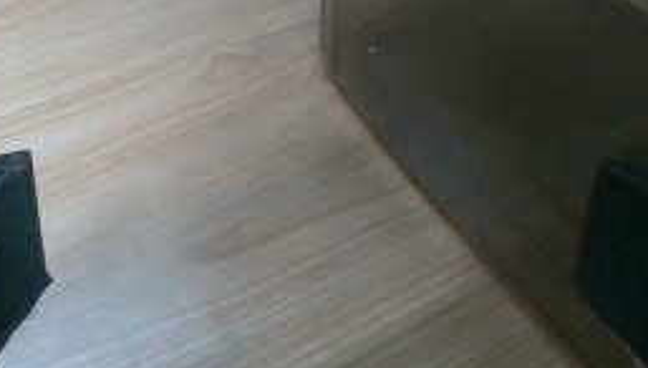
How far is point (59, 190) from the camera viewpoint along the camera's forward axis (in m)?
0.150

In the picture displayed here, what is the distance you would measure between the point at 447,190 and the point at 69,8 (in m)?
0.147

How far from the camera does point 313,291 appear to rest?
145mm

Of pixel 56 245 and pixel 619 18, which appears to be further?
pixel 56 245

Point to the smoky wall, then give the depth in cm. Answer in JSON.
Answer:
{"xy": [543, 6], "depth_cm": 9.0}

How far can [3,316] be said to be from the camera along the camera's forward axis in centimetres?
7.3

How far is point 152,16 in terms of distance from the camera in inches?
7.53

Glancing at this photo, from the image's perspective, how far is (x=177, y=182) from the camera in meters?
0.156

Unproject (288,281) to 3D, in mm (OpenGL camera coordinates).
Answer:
(-10, -25, -146)

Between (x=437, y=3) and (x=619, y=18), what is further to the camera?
(x=437, y=3)

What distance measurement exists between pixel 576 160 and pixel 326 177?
77 mm

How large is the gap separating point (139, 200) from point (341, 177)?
2.33 inches

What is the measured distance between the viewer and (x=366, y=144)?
6.77 inches

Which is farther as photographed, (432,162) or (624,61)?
(432,162)

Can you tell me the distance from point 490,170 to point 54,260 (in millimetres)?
111

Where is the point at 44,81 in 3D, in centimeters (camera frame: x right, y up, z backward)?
(-9.2, 3.4, -17.0)

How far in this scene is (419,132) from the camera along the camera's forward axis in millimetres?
150

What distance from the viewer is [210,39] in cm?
18.8
